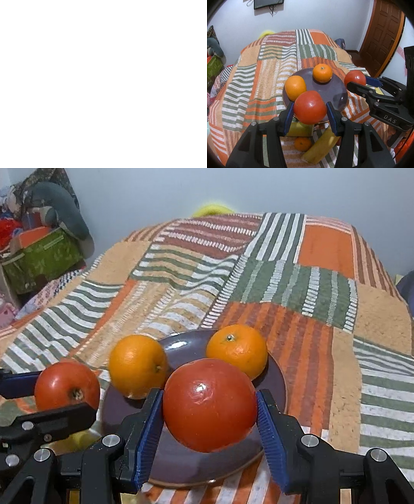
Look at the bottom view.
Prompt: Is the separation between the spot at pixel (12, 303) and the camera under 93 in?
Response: yes

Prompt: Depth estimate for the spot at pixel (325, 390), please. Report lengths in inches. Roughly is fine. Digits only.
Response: 9

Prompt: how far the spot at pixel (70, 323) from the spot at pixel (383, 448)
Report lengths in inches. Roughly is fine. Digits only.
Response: 19

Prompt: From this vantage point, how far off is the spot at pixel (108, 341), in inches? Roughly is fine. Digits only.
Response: 13

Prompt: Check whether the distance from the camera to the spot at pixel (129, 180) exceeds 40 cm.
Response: yes

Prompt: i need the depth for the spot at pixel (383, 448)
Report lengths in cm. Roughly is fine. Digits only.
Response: 16

